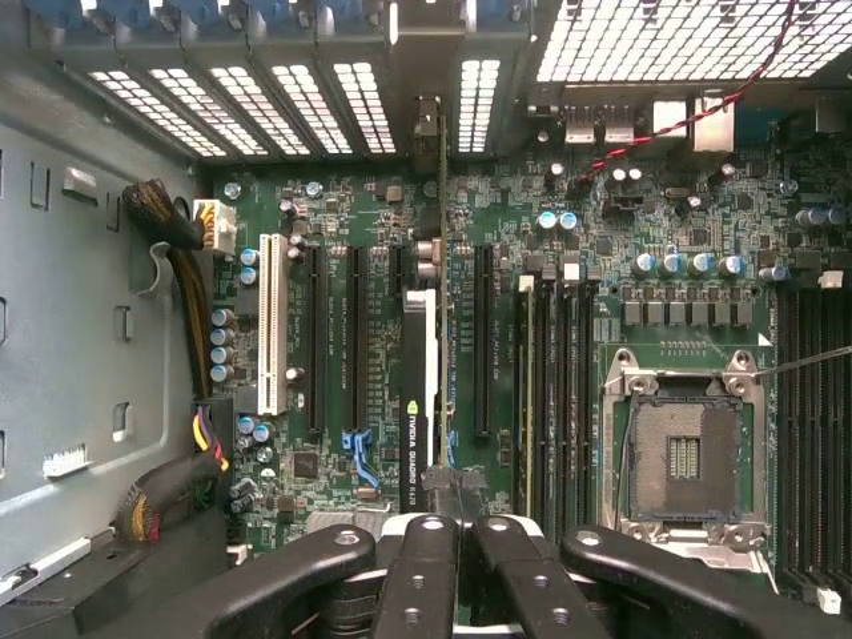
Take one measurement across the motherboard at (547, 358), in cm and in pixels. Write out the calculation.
Real span ≈ 27.9 cm
Edge pixels: (214, 358), (796, 358)
Apparent span = 796 − 214 = 582 px
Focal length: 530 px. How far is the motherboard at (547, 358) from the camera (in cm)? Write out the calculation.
Distance = focal length × real span ÷ apparent span = 530 × 27.9 ÷ 582 = 25.4 cm
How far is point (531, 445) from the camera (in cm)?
24.9
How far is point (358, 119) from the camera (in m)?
0.21
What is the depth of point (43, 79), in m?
0.16
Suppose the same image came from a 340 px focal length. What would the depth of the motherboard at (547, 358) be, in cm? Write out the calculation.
Distance = focal length × real span ÷ apparent span = 340 × 27.9 ÷ 582 = 16.3 cm
